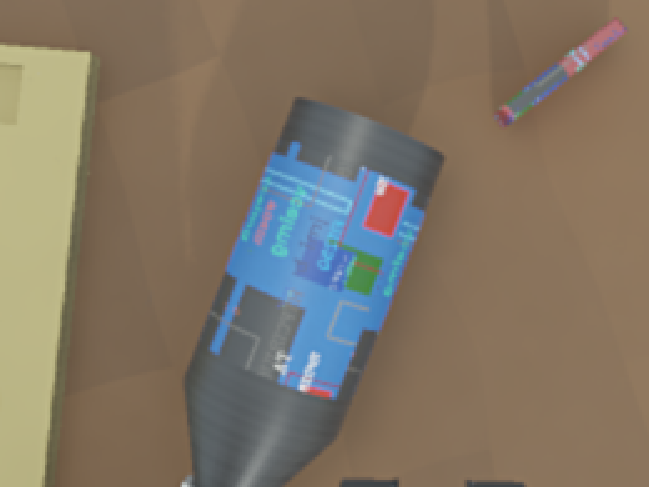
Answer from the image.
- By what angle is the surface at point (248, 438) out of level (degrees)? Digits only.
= 28
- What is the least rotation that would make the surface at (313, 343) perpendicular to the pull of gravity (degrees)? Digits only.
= 19
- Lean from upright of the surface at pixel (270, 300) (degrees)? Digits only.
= 73
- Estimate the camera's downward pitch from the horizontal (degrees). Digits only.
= 87
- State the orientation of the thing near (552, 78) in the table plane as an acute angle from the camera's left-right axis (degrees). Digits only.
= 38
